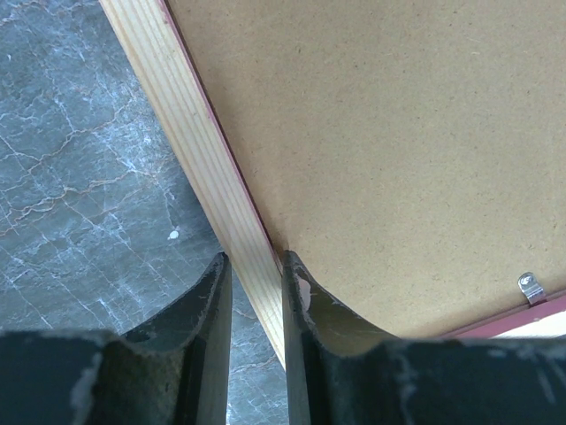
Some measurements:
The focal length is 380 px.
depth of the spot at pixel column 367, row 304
It's roughly 173 mm from the lens.
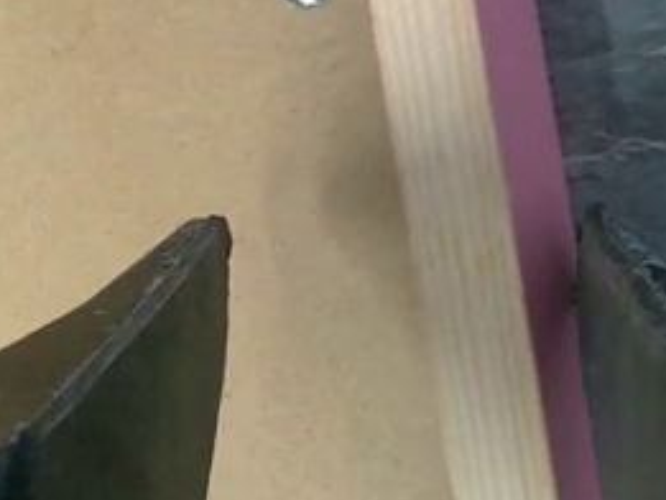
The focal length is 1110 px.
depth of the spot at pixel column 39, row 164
It's roughly 200 mm from the lens.
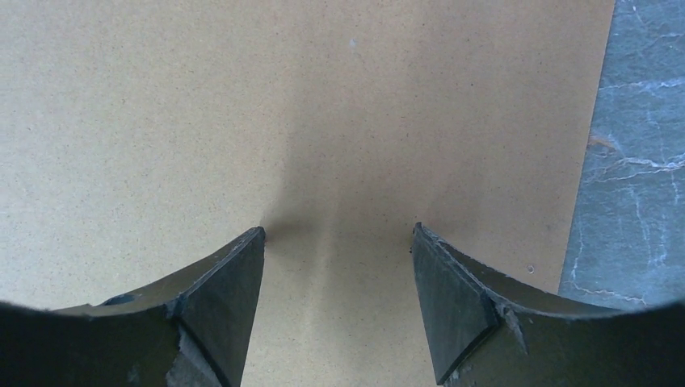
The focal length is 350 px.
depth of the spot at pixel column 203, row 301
It's roughly 83 mm from the lens.
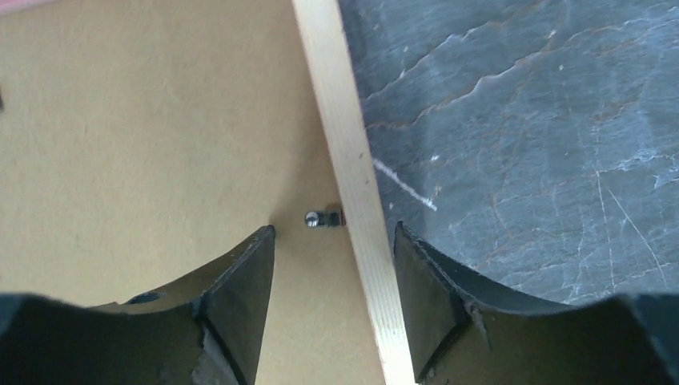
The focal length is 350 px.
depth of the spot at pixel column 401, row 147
It's roughly 154 mm from the lens.
